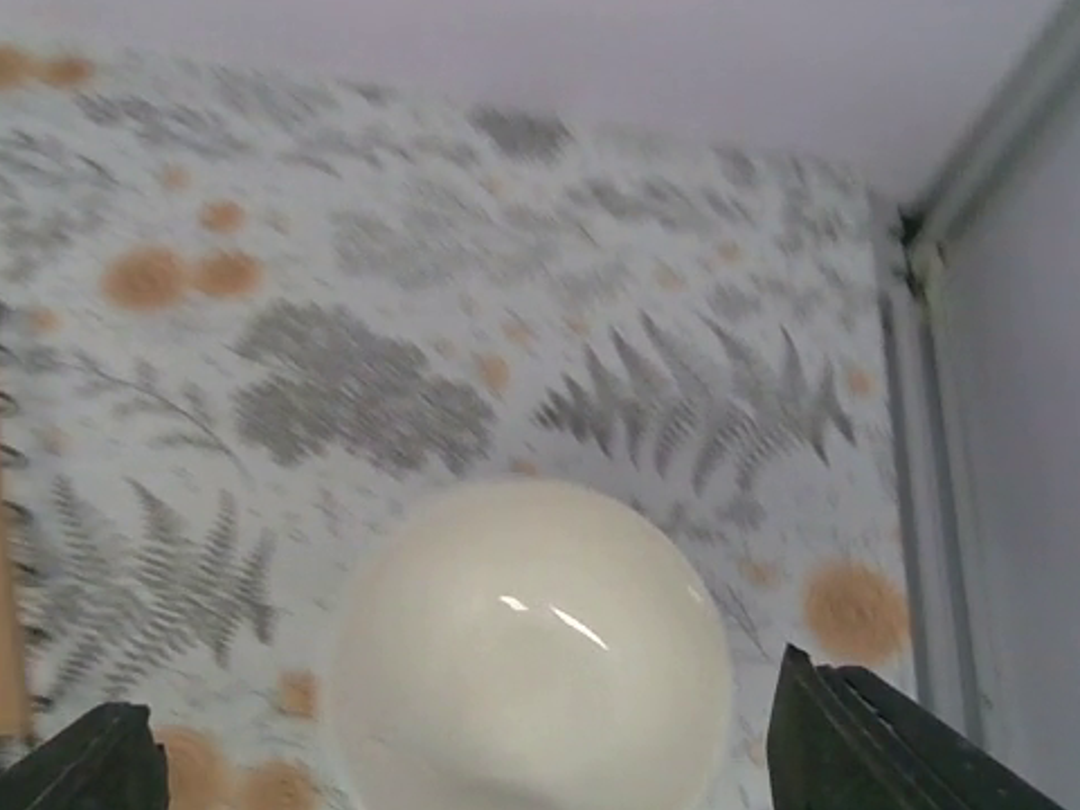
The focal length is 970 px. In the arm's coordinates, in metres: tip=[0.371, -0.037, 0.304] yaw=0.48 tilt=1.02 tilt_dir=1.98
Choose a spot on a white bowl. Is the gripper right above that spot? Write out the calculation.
White bowl: pixel (532, 682)
Going straight down, the gripper lands: below the picture
Gap right in the picture ~ 0.045 m
Gap up in the picture ~ 0.075 m
Picture right, in the arm's axes = (cos(yaw), sin(yaw)) = (cos(0.48), sin(0.48)) = (0.887, 0.462)
Picture up, in the arm's axes = (-sin(yaw), cos(yaw)) = (-0.462, 0.887)
Move = gap right * picture right + gap up * picture up = 0.045 * (0.887, 0.462) + 0.075 * (-0.462, 0.887) = (0.005, 0.087) m
Target = tip + move = (0.371, -0.037) + (0.005, 0.087) = (0.376, 0.050) m
Length of the move = sqrt(0.005**2 + 0.087**2) = 0.087 m
Lined up (within 0.02 m)? 0.087 >= 0.02, so no
